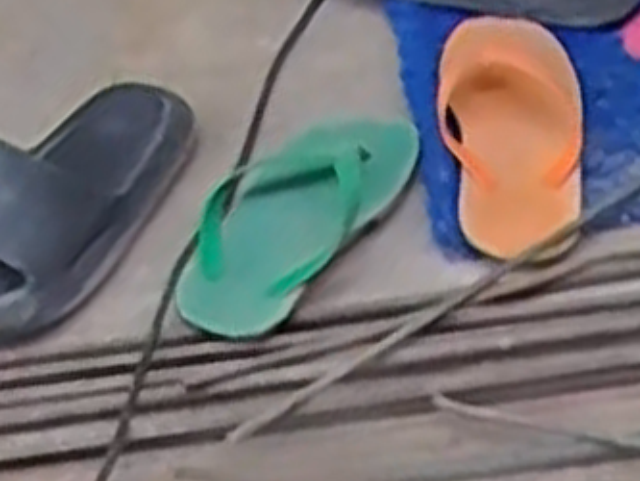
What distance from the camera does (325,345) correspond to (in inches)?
35.59

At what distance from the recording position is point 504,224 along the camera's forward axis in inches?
39.06

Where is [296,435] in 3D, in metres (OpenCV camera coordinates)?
(-0.013, 0.114, 0.841)

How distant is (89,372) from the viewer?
0.908m

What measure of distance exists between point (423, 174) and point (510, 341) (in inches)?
6.62

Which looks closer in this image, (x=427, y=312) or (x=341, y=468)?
(x=341, y=468)

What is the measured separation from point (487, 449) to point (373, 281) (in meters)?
0.166

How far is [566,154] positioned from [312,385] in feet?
0.945

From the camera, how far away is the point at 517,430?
84.3cm

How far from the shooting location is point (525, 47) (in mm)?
1116

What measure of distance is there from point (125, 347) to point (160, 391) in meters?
0.047

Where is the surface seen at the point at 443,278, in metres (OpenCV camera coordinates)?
(0.083, 0.025, 0.966)

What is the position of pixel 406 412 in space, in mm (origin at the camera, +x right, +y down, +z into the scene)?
(51, 102, 855)

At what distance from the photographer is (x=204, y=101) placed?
1.117 m

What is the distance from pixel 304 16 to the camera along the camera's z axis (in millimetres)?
1187

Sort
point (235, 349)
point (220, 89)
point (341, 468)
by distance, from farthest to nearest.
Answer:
point (220, 89)
point (235, 349)
point (341, 468)

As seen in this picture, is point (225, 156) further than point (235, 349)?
Yes

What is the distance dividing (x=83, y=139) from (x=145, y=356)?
211mm

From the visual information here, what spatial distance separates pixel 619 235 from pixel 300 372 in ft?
0.818

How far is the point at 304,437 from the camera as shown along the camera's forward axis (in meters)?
0.840

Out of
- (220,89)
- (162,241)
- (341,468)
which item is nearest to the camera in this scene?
(341,468)

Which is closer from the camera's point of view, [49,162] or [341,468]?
[341,468]

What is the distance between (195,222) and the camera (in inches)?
40.76
